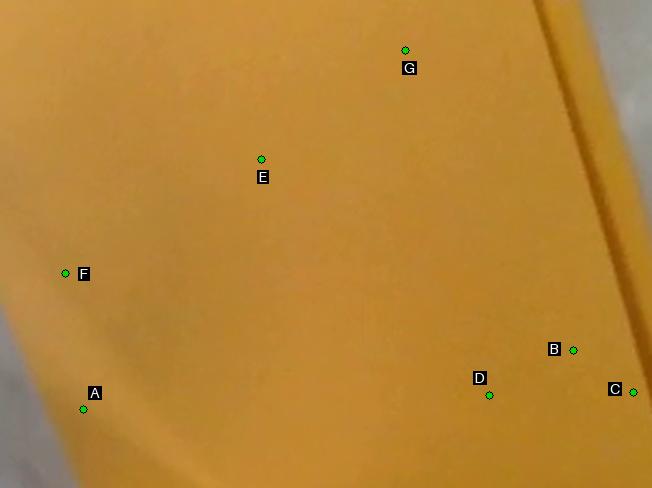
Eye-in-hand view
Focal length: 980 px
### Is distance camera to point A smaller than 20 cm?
Yes

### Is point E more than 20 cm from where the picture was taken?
No

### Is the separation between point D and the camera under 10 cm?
Yes

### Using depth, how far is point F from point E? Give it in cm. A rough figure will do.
About 4 cm

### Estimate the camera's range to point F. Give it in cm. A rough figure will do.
About 11 cm

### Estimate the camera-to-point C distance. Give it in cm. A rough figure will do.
About 6 cm

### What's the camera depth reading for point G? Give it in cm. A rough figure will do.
About 7 cm

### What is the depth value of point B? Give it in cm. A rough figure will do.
About 6 cm

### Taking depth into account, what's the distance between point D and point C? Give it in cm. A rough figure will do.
About 1 cm

